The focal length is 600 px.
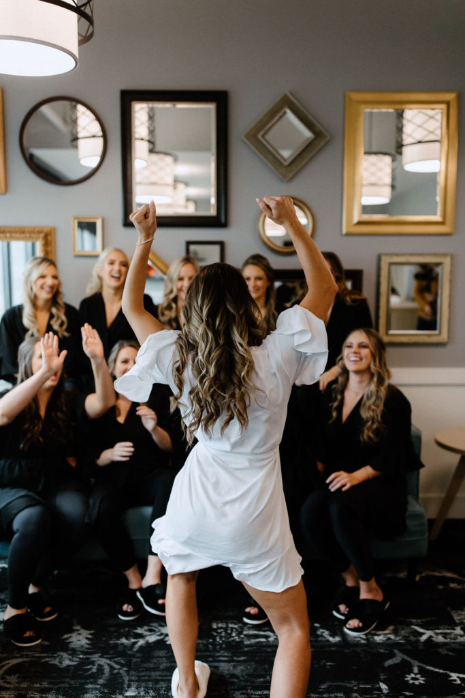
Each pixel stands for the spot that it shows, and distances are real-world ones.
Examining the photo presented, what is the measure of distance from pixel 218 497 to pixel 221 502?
2 cm

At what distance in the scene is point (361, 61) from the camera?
3273mm

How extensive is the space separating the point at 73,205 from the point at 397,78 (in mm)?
1932

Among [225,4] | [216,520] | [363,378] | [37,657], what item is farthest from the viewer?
[225,4]

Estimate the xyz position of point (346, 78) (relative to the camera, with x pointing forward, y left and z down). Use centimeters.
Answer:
(329, -63, -149)

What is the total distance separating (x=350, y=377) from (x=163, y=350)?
55.4 inches

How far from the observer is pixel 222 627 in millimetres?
2314

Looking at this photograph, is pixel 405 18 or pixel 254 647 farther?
pixel 405 18

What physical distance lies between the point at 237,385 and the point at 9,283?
7.77ft

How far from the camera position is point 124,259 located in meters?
3.13

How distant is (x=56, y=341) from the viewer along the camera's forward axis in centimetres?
225

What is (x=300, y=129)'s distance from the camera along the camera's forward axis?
329 centimetres

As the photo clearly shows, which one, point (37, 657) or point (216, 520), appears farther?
point (37, 657)

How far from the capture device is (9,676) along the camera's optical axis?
2.01 metres

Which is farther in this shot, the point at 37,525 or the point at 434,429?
the point at 434,429

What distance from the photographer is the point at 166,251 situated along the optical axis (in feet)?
11.1

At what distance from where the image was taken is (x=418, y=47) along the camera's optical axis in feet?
10.7

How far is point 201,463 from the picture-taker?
160 cm

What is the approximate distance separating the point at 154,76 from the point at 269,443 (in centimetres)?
250

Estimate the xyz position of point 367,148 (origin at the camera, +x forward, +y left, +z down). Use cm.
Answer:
(333, -75, -112)

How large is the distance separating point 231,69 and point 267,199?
2.17 metres

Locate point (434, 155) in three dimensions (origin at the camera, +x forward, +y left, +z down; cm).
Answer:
(335, -114, -108)

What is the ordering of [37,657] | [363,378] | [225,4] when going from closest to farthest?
[37,657]
[363,378]
[225,4]
